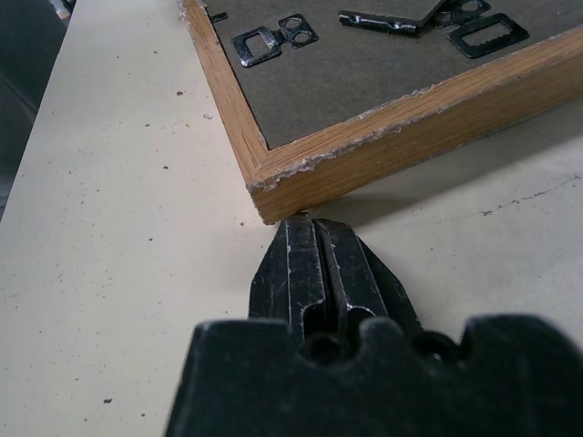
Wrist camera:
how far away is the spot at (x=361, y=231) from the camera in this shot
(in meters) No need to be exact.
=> 0.11m.
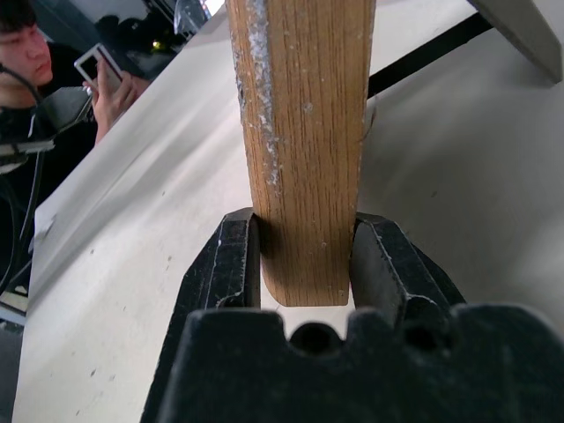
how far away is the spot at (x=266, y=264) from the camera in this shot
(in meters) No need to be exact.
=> 0.11m.
